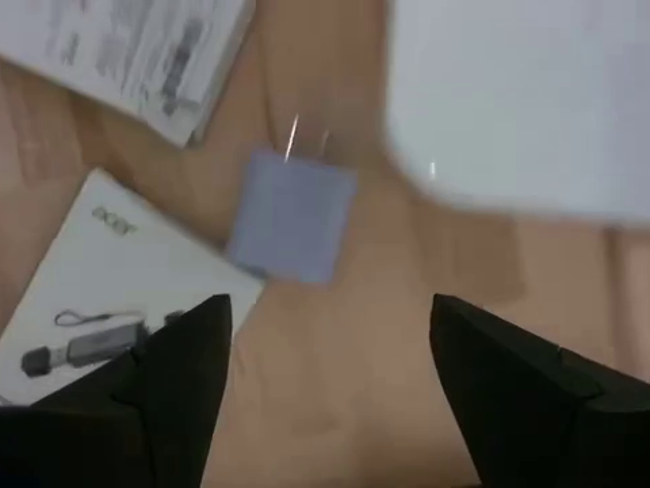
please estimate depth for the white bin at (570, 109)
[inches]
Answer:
7.2 in
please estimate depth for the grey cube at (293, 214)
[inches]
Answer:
7.3 in
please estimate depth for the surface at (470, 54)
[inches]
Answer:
7.1 in
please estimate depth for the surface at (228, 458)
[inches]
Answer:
7.9 in
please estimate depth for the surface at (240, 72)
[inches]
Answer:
7.1 in
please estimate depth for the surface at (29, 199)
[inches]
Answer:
7.3 in
